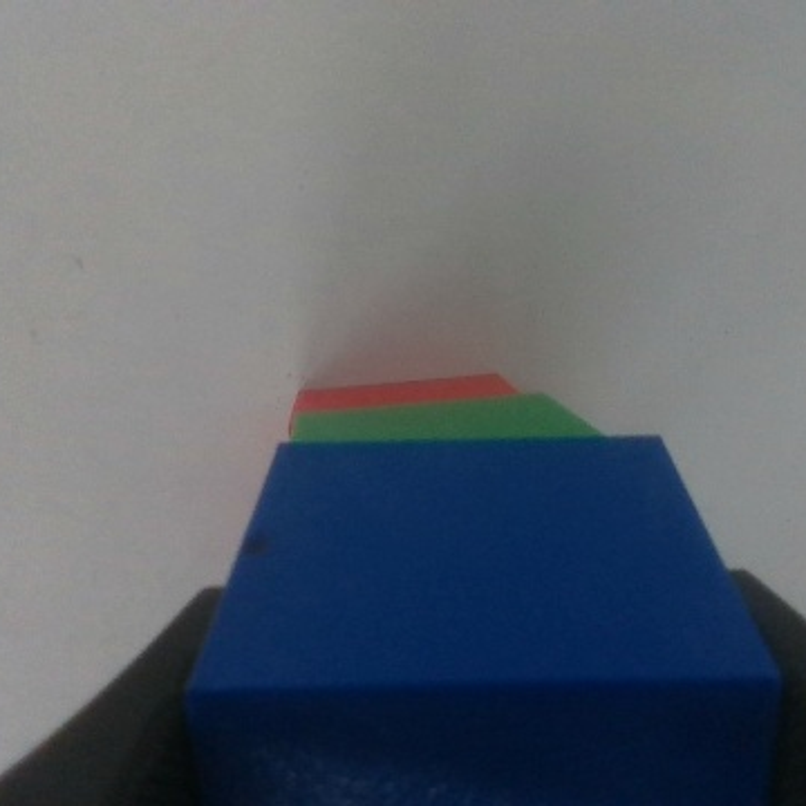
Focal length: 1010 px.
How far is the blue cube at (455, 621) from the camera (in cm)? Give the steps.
Actual span ≈ 5.5 cm
Edges: (216, 621), (751, 621)
Span in pixels = 751 - 216 = 535 px
Distance from the camera = focal length × actual span / span in pixels = 1010 × 5.5 / 535 = 10.4 cm
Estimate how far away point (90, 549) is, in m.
0.240
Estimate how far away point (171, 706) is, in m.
0.092
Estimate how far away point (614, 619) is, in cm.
10.5
